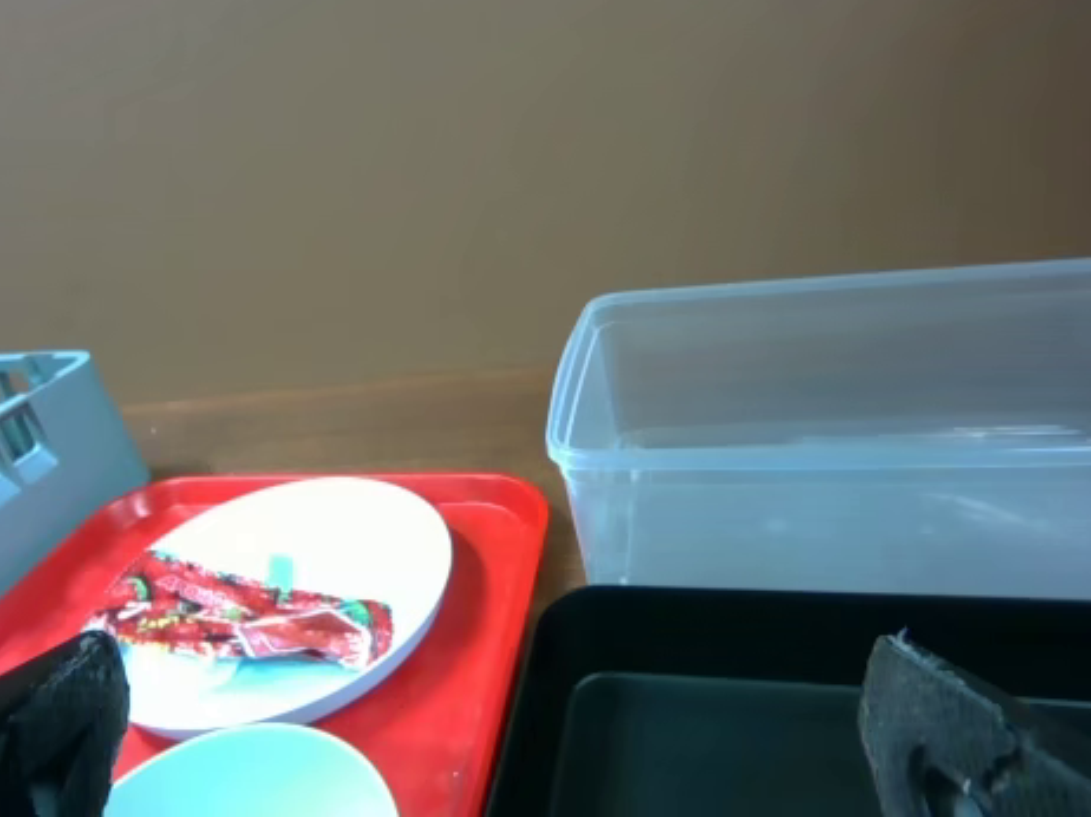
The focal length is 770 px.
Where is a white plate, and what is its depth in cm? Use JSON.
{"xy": [272, 768], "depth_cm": 26.3}
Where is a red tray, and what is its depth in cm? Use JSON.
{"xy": [423, 723], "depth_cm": 31.6}
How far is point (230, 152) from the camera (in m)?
0.597
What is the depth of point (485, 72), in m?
0.548
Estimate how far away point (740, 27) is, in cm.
51.4
